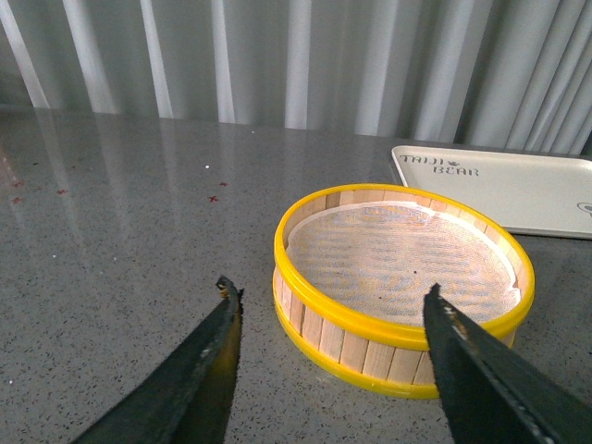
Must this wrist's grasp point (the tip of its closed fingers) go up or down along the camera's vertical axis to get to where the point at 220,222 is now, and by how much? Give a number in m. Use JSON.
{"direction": "up", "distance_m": 0.028}

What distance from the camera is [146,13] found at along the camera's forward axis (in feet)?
2.242

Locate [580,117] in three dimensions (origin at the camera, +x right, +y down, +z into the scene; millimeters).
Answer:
(548, -213, 702)

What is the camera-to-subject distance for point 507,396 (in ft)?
0.216

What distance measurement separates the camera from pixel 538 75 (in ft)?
2.177

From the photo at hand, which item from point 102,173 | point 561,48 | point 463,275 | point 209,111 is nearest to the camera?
point 463,275

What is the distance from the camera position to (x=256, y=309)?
0.336m

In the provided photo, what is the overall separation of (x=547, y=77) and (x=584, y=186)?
0.212 m

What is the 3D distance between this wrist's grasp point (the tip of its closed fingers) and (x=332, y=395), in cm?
19.4

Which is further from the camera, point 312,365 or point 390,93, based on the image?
point 390,93

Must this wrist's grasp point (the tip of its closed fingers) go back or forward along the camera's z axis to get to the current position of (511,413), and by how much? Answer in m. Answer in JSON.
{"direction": "back", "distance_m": 0.036}

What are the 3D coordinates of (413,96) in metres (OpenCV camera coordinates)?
(0.241, -0.268, 0.751)

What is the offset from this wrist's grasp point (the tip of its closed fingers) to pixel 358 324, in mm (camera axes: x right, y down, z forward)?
(33, 42, 141)

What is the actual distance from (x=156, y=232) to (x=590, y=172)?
73.2 cm

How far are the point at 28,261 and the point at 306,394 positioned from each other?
0.317 metres

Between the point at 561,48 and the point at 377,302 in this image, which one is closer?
the point at 377,302

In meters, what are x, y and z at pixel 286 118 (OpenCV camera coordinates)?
(-0.019, -0.230, 0.781)

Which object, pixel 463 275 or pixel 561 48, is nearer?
pixel 463 275

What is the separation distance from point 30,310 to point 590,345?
49.3cm

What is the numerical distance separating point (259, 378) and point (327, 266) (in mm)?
121

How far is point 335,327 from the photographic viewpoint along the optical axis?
10.07 inches

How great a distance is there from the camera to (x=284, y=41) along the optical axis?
0.700 meters

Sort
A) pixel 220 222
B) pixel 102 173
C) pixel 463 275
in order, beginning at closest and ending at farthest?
pixel 463 275 < pixel 220 222 < pixel 102 173

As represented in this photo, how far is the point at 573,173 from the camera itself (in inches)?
25.49

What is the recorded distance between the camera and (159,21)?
0.693 meters

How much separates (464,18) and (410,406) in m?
0.642

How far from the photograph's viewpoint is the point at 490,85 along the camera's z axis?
0.707 metres
